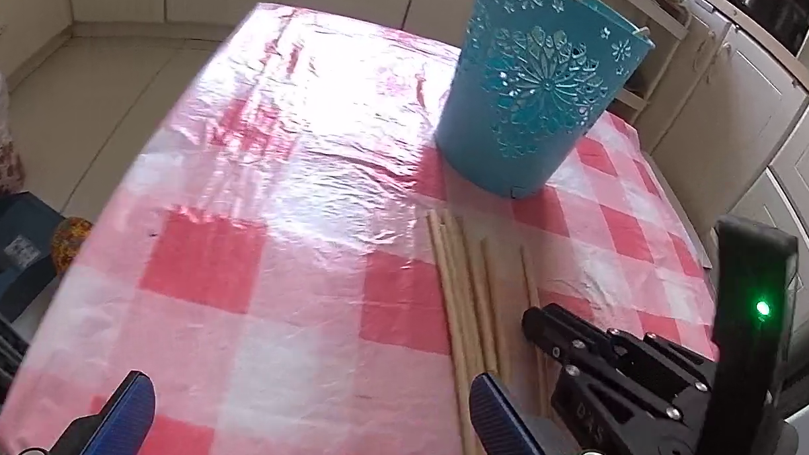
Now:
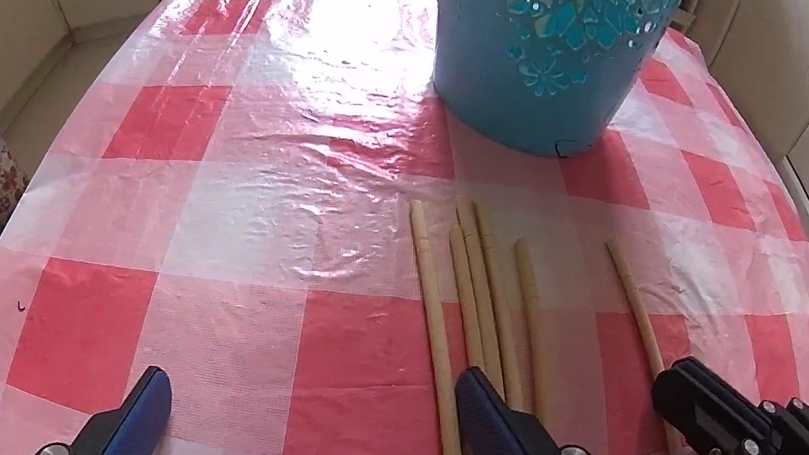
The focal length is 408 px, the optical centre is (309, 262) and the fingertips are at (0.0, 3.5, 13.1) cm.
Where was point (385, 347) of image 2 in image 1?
[413, 284]
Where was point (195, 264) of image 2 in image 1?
[294, 224]
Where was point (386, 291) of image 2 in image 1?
[411, 256]
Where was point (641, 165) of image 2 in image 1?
[567, 209]
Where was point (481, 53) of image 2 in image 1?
[472, 126]
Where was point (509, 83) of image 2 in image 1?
[487, 147]
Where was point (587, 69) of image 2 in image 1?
[538, 145]
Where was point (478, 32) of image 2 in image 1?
[474, 113]
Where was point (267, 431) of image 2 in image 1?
[349, 322]
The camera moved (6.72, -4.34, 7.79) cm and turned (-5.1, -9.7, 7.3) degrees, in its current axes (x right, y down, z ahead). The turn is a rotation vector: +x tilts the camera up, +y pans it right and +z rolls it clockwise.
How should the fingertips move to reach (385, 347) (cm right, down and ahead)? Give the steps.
In image 1: (413, 284)
Lens distortion: small
With the camera's turn undone = (413, 284) rotated by (5.1, 9.7, -7.3) degrees = (490, 229)
Disparity in y = 229 - 347 = -118 px
Pixels from centre = 229 - 262 = -33 px
Depth = (focal length * move down - pixels from centre * move ahead) / disparity = (408 * (-4.34) - (-33) * 7.79) / (-118) = (-1770.72 - (-257.07)) / (-118) = -1513.65 / (-118) = 12.8 cm
Right of the camera = (x - centre x) * depth / focal length = (385 - 309) * 12.8 / 408 = 2.4 cm
Down from the camera = (y - centre y) * depth / focal length = (347 - 262) * 12.8 / 408 = 2.7 cm
Offset = (right, down, depth) - fingertips = (2.4, 2.7, 12.8) - (0.0, 3.5, 13.1) = (2.4, -0.8, -0.3) cm
Would the fingertips close on that exact spot? maybe
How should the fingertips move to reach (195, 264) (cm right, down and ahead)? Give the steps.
In image 1: (294, 224)
Lens distortion: small
With the camera's turn undone = (294, 224) rotated by (5.1, 9.7, -7.3) degrees = (356, 184)
Disparity in x = 356 - 195 = 161 px
Pixels from centre = 356 - 309 = 47 px
Depth = (focal length * move right - pixels from centre * move ahead) / disparity = (408 * 6.72 - 47 * 7.79) / 161 = (2741.76 - 366.13) / 161 = 2375.63 / 161 = 14.8 cm
Right of the camera = (x - centre x) * depth / focal length = (195 - 309) * 14.8 / 408 = -4.1 cm
Down from the camera = (y - centre y) * depth / focal length = (264 - 262) * 14.8 / 408 = 0.1 cm
Offset = (right, down, depth) - fingertips = (-4.1, 0.1, 14.8) - (0.0, 3.5, 13.1) = (-4.1, -3.4, 1.7) cm
Would the fingertips close on that exact spot? no
